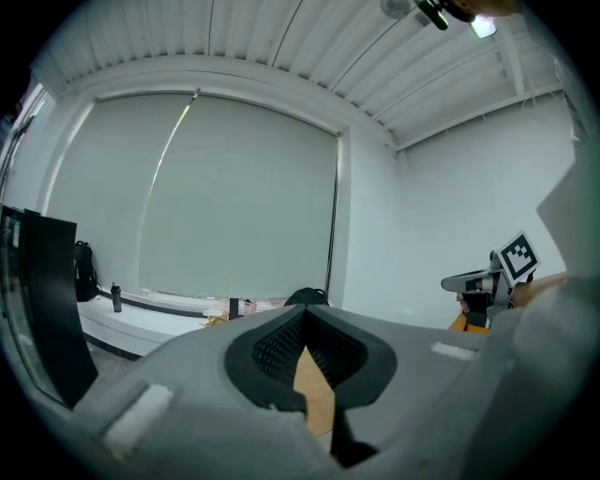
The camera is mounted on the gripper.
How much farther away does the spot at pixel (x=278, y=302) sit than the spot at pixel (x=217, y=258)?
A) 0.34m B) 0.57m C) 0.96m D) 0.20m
A)
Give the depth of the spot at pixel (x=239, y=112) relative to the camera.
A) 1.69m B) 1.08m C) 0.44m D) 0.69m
B)
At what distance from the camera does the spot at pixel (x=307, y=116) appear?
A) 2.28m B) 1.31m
B)
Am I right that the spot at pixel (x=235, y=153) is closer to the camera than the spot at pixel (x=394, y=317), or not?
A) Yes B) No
A)
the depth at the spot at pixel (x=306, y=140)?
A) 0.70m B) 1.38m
B)
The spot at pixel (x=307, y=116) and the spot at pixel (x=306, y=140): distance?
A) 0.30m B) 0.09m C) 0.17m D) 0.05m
A)
